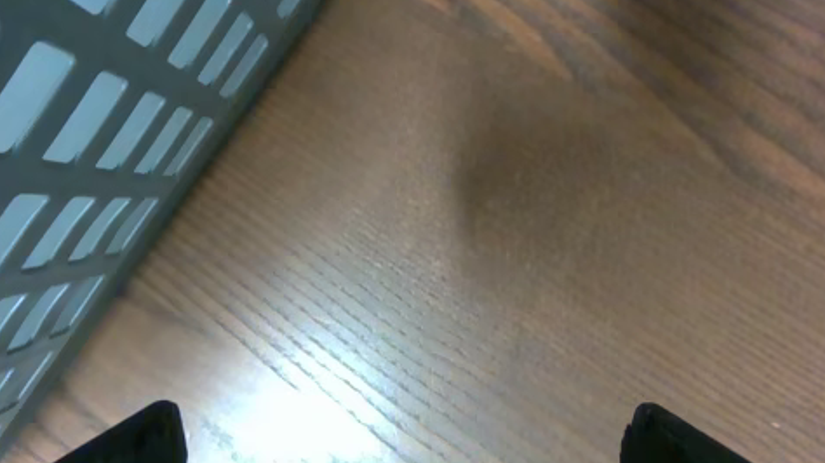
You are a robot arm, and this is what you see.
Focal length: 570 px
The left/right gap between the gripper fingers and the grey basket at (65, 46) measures 0.070m left.
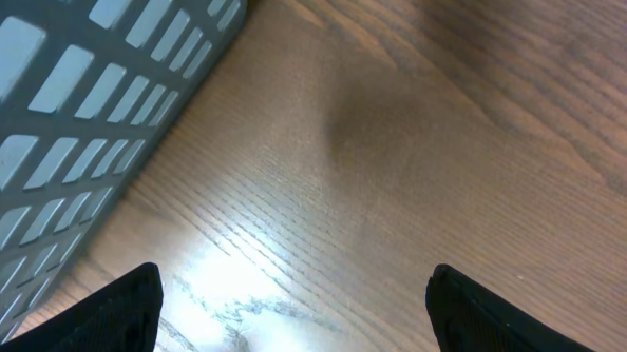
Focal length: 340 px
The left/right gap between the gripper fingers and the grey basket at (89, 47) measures 0.070m left.
